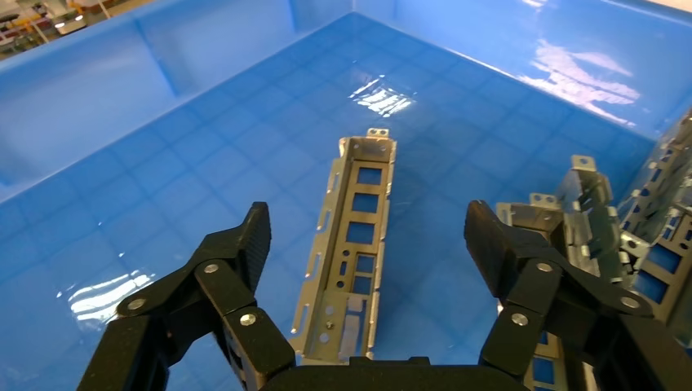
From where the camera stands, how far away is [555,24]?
23.8 centimetres

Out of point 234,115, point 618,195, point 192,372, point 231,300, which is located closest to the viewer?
point 231,300

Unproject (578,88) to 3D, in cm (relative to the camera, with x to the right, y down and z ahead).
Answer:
(16.2, -7.8, 24.7)

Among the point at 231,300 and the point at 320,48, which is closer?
the point at 231,300

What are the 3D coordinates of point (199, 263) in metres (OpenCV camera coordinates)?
(-0.048, 0.021, 0.114)

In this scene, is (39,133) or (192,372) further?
(39,133)

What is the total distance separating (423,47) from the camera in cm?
30.5

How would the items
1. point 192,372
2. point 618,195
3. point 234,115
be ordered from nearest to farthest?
1. point 192,372
2. point 618,195
3. point 234,115

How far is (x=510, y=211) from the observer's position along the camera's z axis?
174 mm

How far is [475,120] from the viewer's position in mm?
249

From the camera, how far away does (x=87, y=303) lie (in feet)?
0.600

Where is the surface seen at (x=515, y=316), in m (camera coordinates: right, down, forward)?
(0.042, 0.029, 0.089)

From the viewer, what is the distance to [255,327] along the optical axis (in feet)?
0.282

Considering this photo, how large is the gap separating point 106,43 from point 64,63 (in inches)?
1.05

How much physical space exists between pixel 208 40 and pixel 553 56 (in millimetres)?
251

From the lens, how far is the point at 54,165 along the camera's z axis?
9.21 inches

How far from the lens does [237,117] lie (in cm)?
26.2

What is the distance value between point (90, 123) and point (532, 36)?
31.2 centimetres

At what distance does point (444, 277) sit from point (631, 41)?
0.612 feet

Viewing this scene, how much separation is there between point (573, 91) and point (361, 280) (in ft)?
0.675

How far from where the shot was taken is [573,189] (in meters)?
0.172

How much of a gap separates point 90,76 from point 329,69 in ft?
0.543

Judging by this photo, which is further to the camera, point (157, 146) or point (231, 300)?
point (157, 146)
